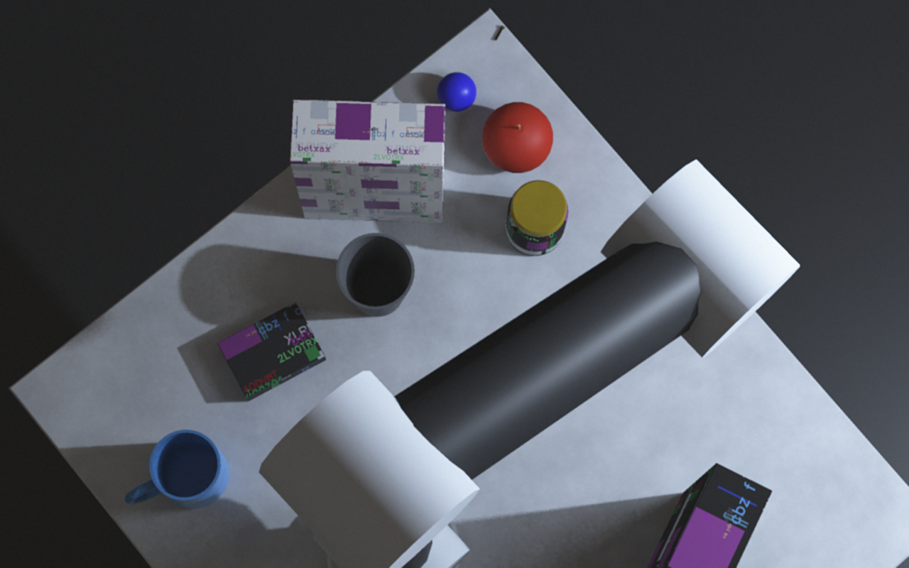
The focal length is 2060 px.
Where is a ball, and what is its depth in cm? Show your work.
Position in the image: (456, 91)
Edge pixels: (437, 91), (476, 91)
Size in pixels = 476 - 437 = 39 px
Real size ≈ 4.1 cm
Depth = focal length · real size / size in pixels = 2060 · 4.1 / 39 = 216.6 cm
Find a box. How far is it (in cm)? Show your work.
Position in the image: (272, 351)
Edge pixels: (232, 372), (311, 330)
Size in pixels = √((311 - 232)² + (372 - 330)²) = 89 px
Real size ≈ 9.3 cm
Depth = focal length · real size / size in pixels = 2060 · 9.3 / 89 = 215.3 cm
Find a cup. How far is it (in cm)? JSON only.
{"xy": [376, 273], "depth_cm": 219.5}
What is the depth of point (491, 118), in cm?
217.7
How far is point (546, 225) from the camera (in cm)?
211.1
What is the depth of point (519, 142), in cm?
215.9
